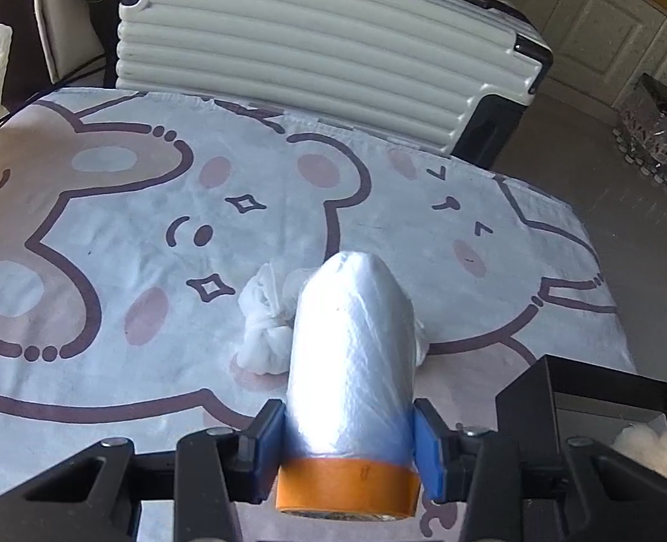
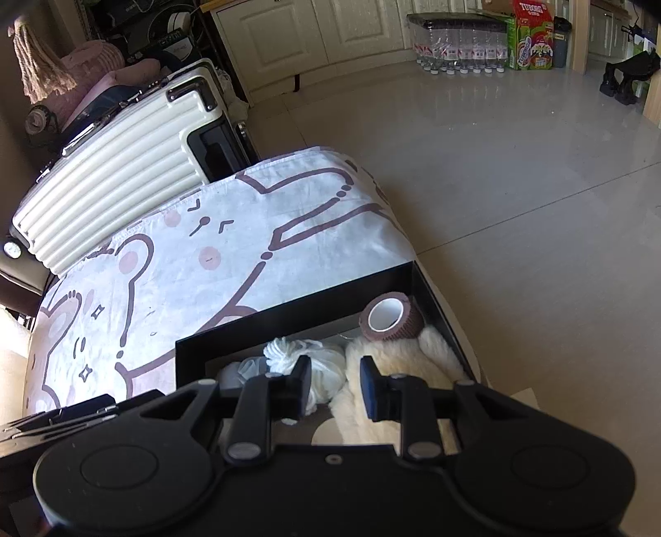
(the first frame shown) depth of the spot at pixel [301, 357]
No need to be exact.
6in
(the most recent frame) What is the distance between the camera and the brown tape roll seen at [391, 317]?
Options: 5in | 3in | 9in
9in
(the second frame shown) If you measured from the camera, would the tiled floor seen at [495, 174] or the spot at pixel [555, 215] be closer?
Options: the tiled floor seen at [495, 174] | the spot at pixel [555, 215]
the spot at pixel [555, 215]
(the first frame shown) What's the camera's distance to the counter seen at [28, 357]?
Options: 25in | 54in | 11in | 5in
11in
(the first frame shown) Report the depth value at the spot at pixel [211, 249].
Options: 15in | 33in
15in
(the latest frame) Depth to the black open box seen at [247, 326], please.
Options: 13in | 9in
9in
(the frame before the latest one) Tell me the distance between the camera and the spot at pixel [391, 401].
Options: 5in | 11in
5in
